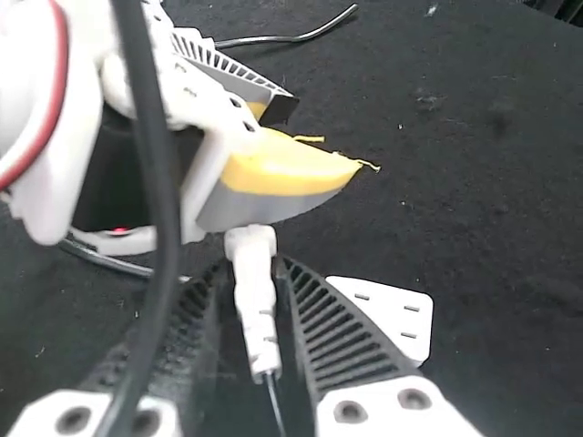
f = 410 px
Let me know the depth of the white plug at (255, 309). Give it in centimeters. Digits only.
11.5

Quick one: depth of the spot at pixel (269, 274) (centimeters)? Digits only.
12.1

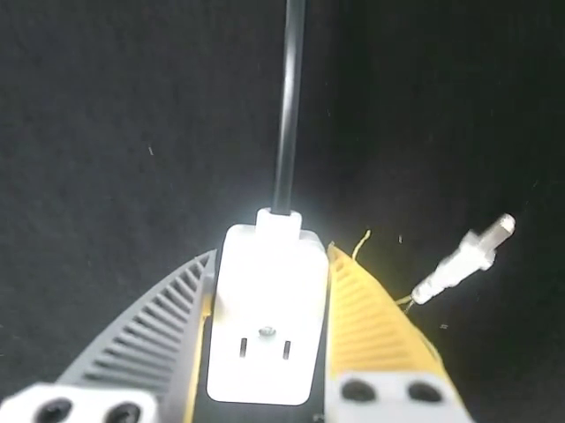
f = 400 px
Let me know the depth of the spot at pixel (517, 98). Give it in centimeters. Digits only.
15.9

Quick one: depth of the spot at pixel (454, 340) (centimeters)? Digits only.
20.2

